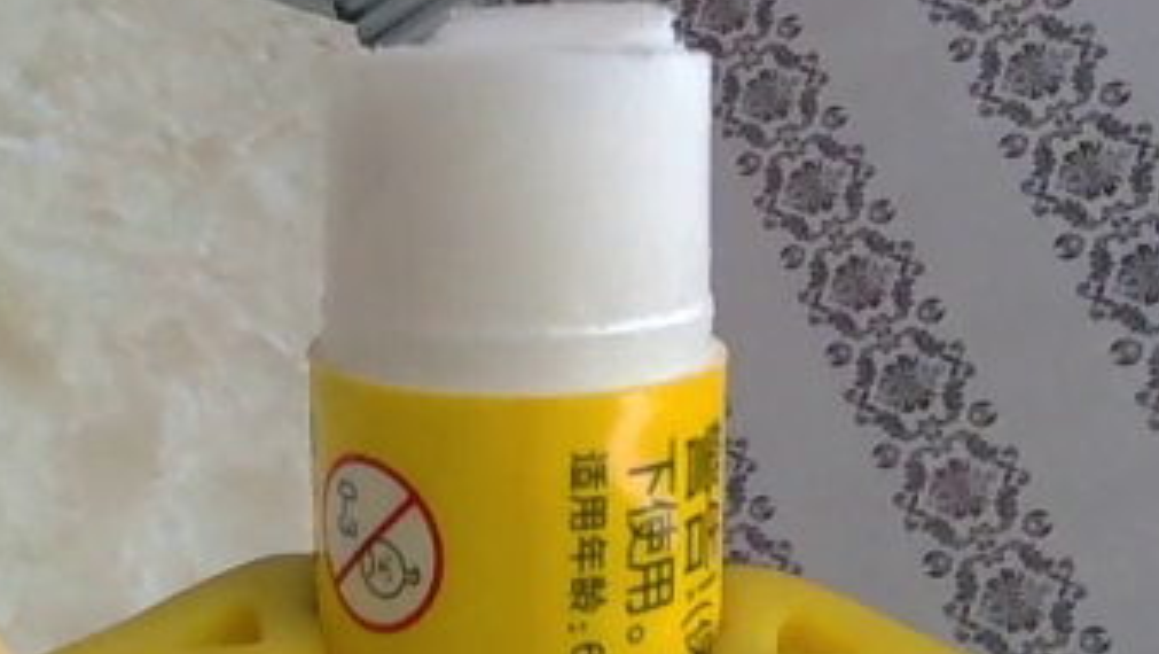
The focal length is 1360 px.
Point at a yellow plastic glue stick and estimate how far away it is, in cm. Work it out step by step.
Position in the image: (517, 359)
Endpoints: (318, 485), (720, 485)
Size in the image = 720 - 318 = 402 px
Real size ≈ 2.3 cm
Depth = focal length × real size / size in the image = 1360 × 2.3 / 402 = 7.8 cm
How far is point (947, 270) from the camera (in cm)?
72.4
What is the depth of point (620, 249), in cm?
7.4
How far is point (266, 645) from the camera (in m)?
0.079
